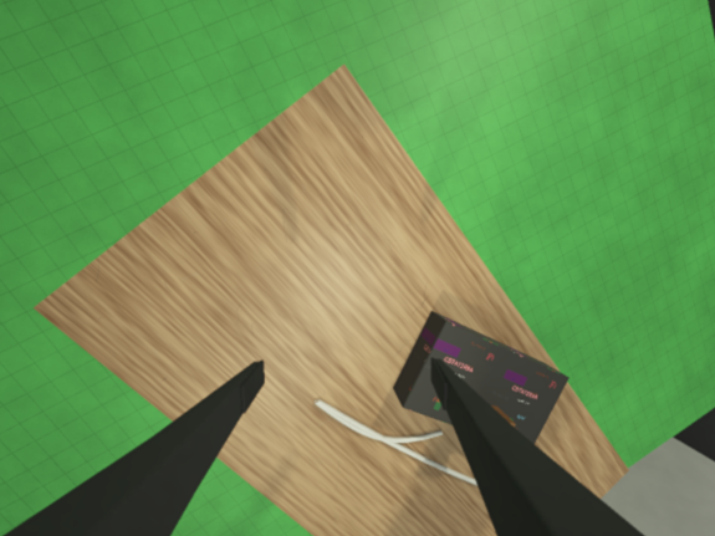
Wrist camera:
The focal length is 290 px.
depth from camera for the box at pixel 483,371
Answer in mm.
roughly 257 mm
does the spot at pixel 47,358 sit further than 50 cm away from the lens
no
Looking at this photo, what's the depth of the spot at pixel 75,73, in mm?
roughly 207 mm
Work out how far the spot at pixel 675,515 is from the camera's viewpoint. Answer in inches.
roughly 19.8 in
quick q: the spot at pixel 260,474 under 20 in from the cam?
yes
